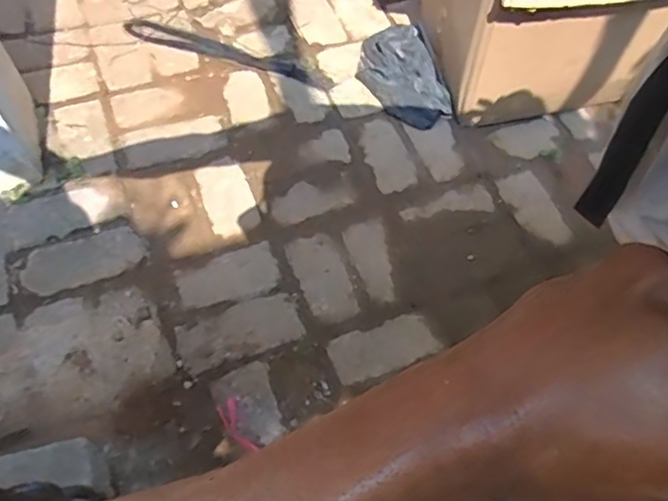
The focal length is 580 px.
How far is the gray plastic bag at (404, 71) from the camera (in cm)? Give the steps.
Opposite edges: (382, 30), (426, 130)
True size ≈ 23.2 cm
Size in pixels = √((426 - 382)² + (130 - 30)²) = 109 px
Distance = focal length × true size / size in pixels = 580 × 23.2 / 109 = 123.4 cm
